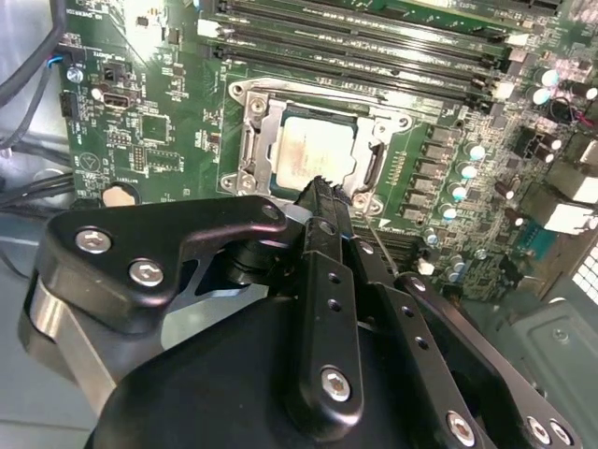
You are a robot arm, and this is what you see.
(1) How far is the point at (406, 94) from where the picture was taken?
Solution: approximately 20.0 cm
(2) Please tell me whether the point at (476, 248) or the point at (582, 245) is farther from the camera.
Solution: the point at (476, 248)
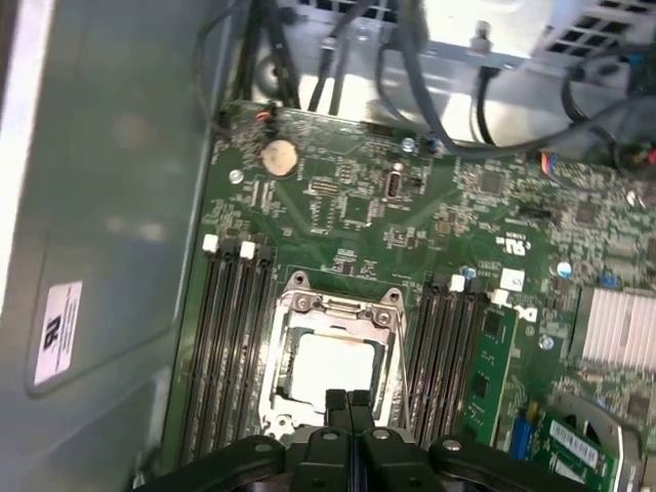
(3) How far is the cover at (338, 309) from where the picture was taken?
Solution: approximately 23.0 cm
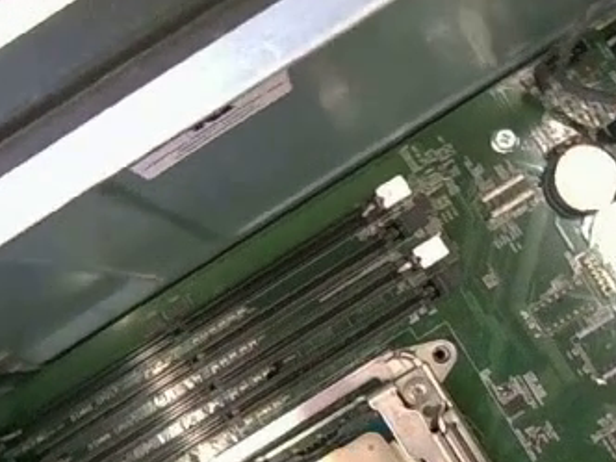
(4) How far is the case wall at (128, 60) from where the picture was taken?
Solution: approximately 8.6 cm
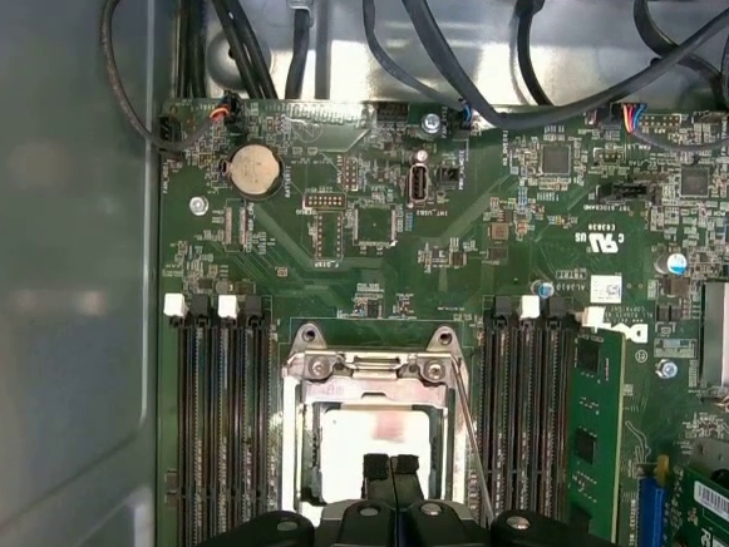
(5) How far is the cover at (370, 373) from where the picture was taken?
Solution: approximately 19.8 cm
